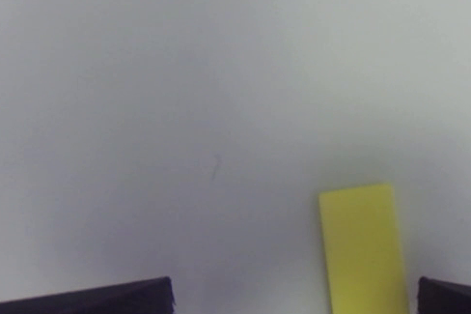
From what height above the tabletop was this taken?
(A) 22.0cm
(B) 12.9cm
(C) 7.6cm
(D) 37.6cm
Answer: B
